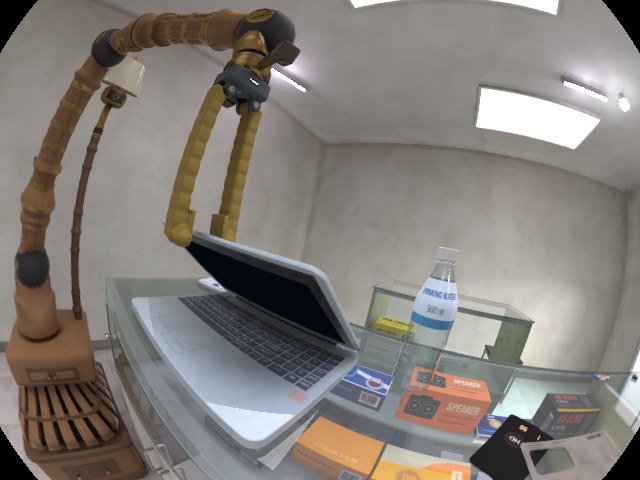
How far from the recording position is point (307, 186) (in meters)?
3.038

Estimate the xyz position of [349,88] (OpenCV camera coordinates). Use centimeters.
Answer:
(27.4, -140.6, 173.2)

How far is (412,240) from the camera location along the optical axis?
247.0 centimetres

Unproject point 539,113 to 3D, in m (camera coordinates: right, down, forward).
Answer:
(1.835, -1.058, 0.988)

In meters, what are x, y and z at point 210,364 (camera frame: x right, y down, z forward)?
(-0.132, 0.150, 0.217)

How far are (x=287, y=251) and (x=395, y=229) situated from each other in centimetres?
140.6

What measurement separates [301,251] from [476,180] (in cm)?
251.6

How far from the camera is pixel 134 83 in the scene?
452 millimetres

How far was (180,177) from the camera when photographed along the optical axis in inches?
8.19

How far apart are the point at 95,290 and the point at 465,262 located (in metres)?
3.447

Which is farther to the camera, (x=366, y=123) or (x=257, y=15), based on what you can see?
(x=366, y=123)

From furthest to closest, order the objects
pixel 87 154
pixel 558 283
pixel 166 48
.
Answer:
pixel 558 283 → pixel 166 48 → pixel 87 154

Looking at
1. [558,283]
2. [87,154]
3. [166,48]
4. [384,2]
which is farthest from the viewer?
[558,283]

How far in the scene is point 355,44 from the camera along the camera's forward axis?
115.4 cm

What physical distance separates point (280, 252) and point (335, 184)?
1.204 m

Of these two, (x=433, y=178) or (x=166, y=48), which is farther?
(x=433, y=178)

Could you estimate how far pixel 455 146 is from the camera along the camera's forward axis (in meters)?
2.218

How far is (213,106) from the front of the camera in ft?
0.681

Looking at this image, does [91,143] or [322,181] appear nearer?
[91,143]

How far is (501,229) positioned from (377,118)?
1878mm

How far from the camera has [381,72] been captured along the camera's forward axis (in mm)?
1407

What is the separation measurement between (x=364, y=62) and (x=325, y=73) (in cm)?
38.4

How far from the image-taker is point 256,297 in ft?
1.161
